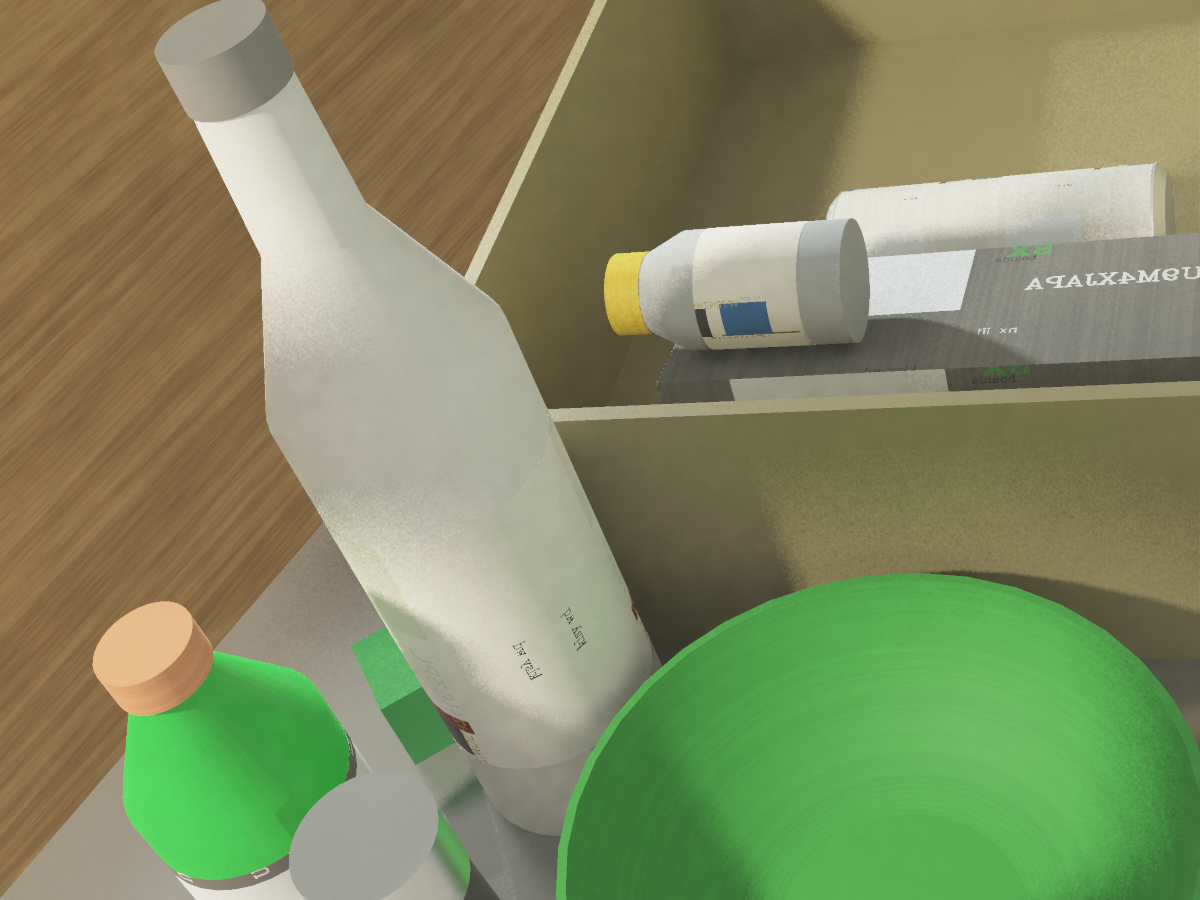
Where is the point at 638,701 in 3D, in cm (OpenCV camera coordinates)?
(1.2, 8.1, 55.7)

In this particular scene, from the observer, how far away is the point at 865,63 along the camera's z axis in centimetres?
88.5

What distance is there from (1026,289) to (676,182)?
0.871 ft

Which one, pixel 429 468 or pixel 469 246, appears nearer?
pixel 429 468

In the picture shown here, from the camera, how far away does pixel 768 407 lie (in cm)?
54.4

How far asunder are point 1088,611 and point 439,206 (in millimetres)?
607

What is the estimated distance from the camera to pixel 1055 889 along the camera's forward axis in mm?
524

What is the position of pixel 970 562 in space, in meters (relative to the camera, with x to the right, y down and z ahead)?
(0.121, 0.037, 0.568)

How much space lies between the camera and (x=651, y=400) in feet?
2.452

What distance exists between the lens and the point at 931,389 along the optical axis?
0.592m

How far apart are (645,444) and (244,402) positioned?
468 mm

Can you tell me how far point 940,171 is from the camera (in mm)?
801

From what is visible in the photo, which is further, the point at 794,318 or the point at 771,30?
the point at 771,30

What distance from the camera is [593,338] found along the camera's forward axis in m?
0.742

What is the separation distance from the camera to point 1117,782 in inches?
20.48

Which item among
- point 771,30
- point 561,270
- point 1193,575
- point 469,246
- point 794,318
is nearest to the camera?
point 1193,575

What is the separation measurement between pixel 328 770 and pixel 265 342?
125 millimetres
